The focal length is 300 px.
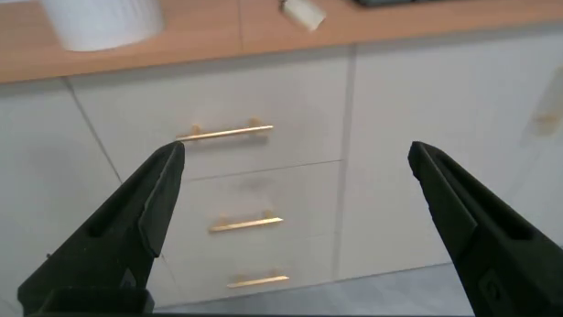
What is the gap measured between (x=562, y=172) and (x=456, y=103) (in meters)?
0.340

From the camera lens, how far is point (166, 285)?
0.665 meters

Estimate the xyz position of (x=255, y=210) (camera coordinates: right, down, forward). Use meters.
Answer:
(-0.046, 0.094, 0.537)

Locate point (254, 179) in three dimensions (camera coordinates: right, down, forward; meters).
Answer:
(-0.045, 0.034, 0.488)

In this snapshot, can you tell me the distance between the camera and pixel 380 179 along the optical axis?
0.524m

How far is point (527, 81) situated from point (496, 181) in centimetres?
22.1

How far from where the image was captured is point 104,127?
395 mm

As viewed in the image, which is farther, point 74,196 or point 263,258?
point 263,258

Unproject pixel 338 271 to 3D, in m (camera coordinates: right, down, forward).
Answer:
(0.136, 0.271, 0.708)

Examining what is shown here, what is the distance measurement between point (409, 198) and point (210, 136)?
0.394 m

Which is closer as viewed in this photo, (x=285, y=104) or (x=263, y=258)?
(x=285, y=104)

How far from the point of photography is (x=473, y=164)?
1.754 feet

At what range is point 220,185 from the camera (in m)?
0.487

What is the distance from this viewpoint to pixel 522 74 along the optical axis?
0.425 meters

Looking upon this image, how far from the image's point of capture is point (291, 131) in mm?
436

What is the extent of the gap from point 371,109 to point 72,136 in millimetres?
419

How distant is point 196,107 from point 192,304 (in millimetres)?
567

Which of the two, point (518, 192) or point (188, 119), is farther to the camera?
point (518, 192)

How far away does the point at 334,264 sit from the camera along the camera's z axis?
686 millimetres

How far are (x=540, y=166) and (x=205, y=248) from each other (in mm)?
667

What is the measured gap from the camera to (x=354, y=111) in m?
0.427
